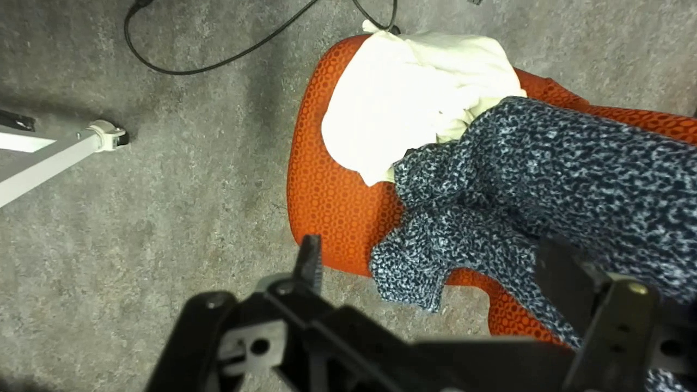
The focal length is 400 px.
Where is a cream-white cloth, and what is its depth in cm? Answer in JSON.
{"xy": [403, 103], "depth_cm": 67.8}
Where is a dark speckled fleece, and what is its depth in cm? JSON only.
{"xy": [588, 185], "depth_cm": 47.8}
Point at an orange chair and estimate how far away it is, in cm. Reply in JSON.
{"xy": [337, 228], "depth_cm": 86.4}
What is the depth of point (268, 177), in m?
1.277
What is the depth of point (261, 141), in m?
1.227
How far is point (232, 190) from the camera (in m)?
1.288
